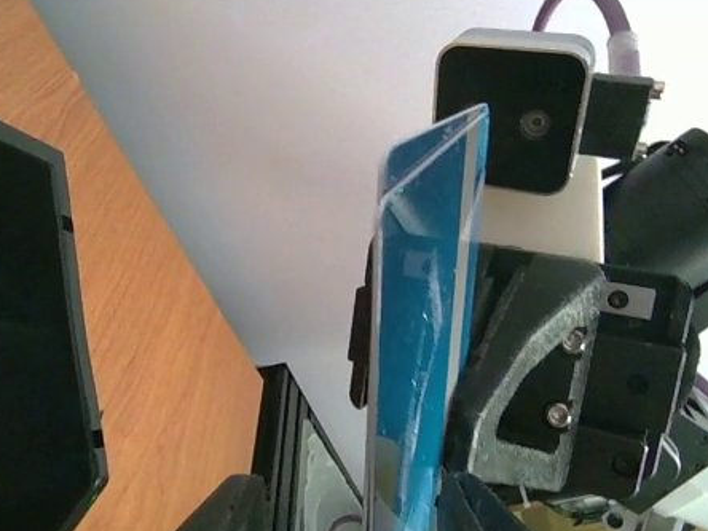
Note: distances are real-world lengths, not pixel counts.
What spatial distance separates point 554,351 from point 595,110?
0.07 m

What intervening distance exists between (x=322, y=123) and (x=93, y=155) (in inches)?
7.20

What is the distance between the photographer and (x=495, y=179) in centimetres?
19.0

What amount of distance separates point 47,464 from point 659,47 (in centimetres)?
49.7

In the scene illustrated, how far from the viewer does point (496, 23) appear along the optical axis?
477 mm

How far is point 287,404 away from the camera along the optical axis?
664mm

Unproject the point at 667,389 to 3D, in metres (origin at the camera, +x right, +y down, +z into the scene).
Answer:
(0.092, 0.037, 0.183)

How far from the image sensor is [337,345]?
2.201 ft

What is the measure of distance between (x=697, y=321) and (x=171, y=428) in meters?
0.34

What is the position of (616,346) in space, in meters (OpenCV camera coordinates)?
(0.079, 0.025, 0.189)

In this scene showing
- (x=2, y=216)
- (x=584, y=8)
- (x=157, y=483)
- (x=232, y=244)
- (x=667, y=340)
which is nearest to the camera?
(x=667, y=340)

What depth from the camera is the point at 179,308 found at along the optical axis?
0.50 m

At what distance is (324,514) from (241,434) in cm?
19.2

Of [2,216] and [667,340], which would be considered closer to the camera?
[667,340]

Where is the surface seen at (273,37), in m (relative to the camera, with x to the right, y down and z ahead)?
(-0.061, -0.173, 0.478)

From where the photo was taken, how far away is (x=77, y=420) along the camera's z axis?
0.767 feet

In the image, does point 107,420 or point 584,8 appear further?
point 584,8

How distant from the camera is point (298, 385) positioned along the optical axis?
707 mm

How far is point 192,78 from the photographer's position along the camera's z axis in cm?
49.4

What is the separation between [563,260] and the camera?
0.560 feet

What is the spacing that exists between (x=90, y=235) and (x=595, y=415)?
0.33 meters

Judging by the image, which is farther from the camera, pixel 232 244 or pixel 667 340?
pixel 232 244

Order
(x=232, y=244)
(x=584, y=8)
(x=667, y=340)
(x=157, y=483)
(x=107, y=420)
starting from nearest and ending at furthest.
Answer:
(x=667, y=340)
(x=107, y=420)
(x=157, y=483)
(x=584, y=8)
(x=232, y=244)
